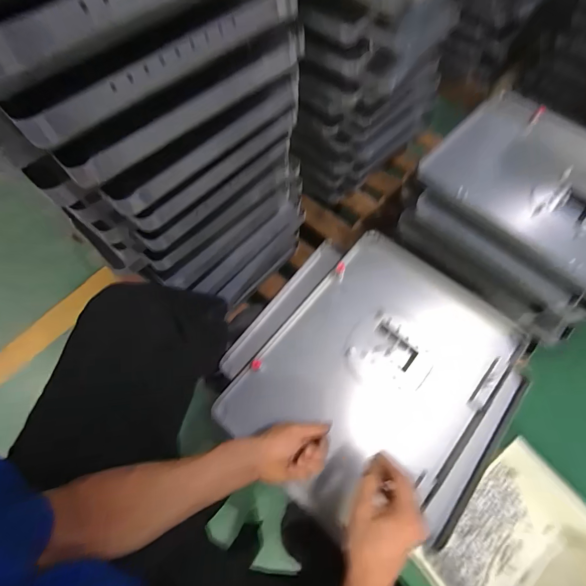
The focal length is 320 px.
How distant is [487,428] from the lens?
54.4cm

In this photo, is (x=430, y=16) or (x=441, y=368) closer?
(x=441, y=368)

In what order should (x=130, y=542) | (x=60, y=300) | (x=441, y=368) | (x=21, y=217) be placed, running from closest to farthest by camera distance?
(x=130, y=542), (x=441, y=368), (x=60, y=300), (x=21, y=217)

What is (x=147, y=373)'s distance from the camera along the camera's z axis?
48.3 centimetres

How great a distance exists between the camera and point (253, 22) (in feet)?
1.29

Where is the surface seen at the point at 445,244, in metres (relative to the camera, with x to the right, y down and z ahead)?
(0.321, -0.103, 0.671)

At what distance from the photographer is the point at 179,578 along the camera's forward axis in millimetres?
375

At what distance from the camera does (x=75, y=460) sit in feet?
1.41

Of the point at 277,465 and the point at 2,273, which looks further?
the point at 2,273

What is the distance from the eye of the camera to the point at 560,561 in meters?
0.73

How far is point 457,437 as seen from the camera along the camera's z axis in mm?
519

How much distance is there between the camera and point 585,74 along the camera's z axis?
1.06m

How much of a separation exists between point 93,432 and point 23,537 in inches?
6.06

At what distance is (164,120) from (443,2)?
29.53 inches

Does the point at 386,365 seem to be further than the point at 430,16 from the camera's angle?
No

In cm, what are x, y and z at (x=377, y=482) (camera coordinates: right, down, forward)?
(9.8, 22.2, 37.3)

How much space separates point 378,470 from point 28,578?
13.83 inches

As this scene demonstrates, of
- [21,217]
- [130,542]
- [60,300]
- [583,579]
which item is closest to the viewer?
[130,542]

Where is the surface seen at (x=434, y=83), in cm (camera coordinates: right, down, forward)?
(42.1, -62.3, 94.8)

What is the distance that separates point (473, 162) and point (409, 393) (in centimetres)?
56.8

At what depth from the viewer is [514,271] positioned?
2.036 ft

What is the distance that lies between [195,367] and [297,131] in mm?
618

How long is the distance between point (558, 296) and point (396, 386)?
0.36 meters
